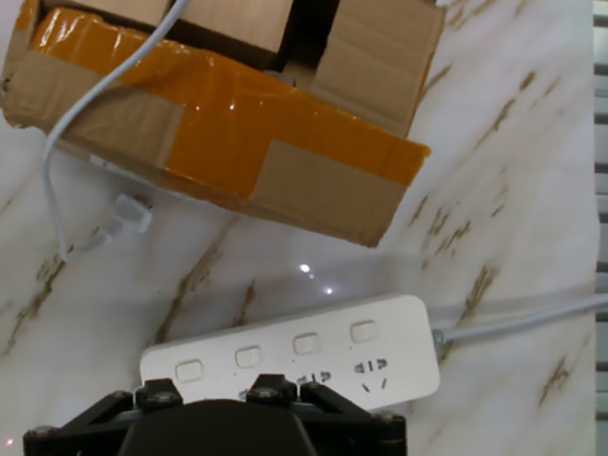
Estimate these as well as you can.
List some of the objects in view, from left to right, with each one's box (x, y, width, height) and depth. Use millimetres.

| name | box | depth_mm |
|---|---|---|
| white cable with plug | [41, 0, 149, 262] | 404 |
| white power strip | [141, 295, 299, 115] | 408 |
| cardboard box | [310, 0, 135, 138] | 293 |

